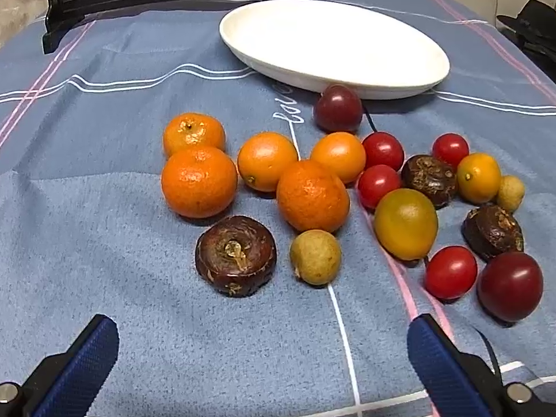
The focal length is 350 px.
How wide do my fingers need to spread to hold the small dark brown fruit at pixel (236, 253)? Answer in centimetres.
4 cm.
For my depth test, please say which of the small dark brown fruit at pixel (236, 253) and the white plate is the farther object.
The white plate.
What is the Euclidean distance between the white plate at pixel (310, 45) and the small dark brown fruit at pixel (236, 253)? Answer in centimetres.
30 cm.
